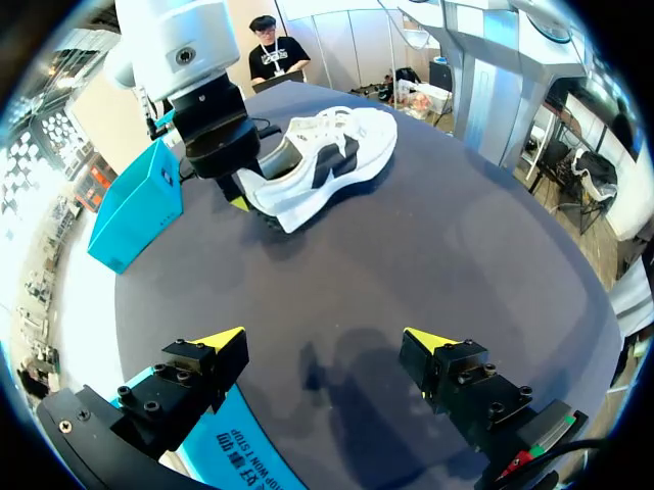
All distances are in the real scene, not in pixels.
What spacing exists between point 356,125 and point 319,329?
0.296 metres

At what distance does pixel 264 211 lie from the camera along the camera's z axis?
0.968ft

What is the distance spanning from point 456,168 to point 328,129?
0.270 m

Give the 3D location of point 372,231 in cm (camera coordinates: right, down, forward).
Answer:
(7.1, -2.8, 32.3)

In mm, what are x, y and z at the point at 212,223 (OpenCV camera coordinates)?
(-239, -56, 409)

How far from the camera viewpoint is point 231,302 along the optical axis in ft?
1.012

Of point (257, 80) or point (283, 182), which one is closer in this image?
point (283, 182)

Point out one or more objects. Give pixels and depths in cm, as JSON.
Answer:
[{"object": "shoe", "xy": [327, 154], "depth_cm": 27.7}]

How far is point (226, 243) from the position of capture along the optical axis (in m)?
0.371

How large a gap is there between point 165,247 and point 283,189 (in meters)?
0.363

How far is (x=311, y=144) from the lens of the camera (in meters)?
0.265

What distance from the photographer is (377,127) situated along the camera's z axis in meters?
0.300

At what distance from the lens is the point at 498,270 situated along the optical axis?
0.248m

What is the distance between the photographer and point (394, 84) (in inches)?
66.17

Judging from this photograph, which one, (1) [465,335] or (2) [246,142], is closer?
(2) [246,142]

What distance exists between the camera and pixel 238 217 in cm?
39.7

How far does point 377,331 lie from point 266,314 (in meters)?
0.154
